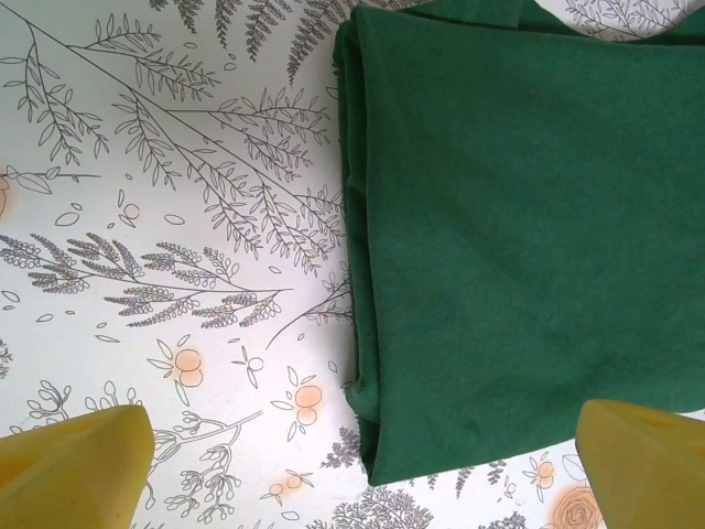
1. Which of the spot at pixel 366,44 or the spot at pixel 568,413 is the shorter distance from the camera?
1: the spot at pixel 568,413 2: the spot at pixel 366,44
2: the spot at pixel 366,44
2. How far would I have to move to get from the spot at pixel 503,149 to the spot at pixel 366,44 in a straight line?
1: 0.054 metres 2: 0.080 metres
2: 0.080 metres
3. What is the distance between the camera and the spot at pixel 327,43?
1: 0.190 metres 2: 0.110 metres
1: 0.190 metres
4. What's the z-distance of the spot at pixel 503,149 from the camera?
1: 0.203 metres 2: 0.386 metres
1: 0.203 metres
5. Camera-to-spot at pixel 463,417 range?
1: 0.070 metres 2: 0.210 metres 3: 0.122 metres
2: 0.210 metres
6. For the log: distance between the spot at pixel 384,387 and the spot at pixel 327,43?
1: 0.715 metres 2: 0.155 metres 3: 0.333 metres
2: 0.155 metres
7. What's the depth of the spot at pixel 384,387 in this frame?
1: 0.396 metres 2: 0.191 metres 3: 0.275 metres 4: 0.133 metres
2: 0.191 metres
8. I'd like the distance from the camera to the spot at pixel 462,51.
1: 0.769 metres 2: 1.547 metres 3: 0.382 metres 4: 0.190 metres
4: 0.190 metres
